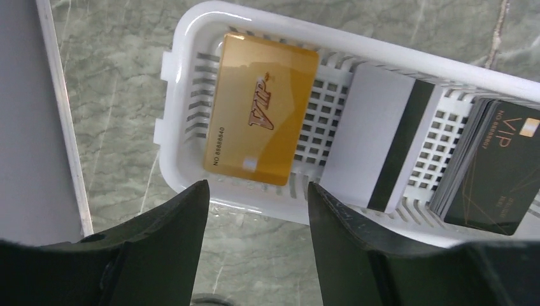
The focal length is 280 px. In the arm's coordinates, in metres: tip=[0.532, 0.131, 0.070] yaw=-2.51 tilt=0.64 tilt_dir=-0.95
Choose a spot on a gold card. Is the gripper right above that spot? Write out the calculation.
Gold card: pixel (262, 117)
Going straight down, the gripper lands at: (259, 171)
Offset right in the image: about 0.001 m
Offset up in the image: about 0.034 m
Image right, in the arm's axes = (cos(yaw), sin(yaw)) = (cos(-2.51), sin(-2.51)) = (-0.807, -0.590)
Image up, in the arm's axes = (-sin(yaw), cos(yaw)) = (0.590, -0.807)
Move = offset right * image right + offset up * image up = 0.001 * (-0.807, -0.590) + 0.034 * (0.590, -0.807) = (0.019, -0.028) m
Target = tip + move = (0.532, 0.131) + (0.019, -0.028) = (0.551, 0.103) m
Length of the move = sqrt(0.019^2 + (-0.028)^2) = 0.034 m
Lined up (within 0.02 m)? 0.034 >= 0.02, so no
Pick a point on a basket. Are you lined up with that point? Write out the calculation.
Basket: pixel (382, 48)
Going straight down, the gripper lands at: (259, 171)
Offset right in the image: about 0.062 m
Offset up in the image: about 0.073 m
Image right, in the arm's axes = (cos(yaw), sin(yaw)) = (cos(-2.51), sin(-2.51)) = (-0.807, -0.590)
Image up, in the arm's axes = (-sin(yaw), cos(yaw)) = (0.590, -0.807)
Move = offset right * image right + offset up * image up = 0.062 * (-0.807, -0.590) + 0.073 * (0.590, -0.807) = (-0.007, -0.095) m
Target = tip + move = (0.532, 0.131) + (-0.007, -0.095) = (0.525, 0.036) m
Length of the move = sqrt((-0.007)^2 + (-0.095)^2) = 0.095 m
Lined up (within 0.02 m)? 0.095 >= 0.02, so no
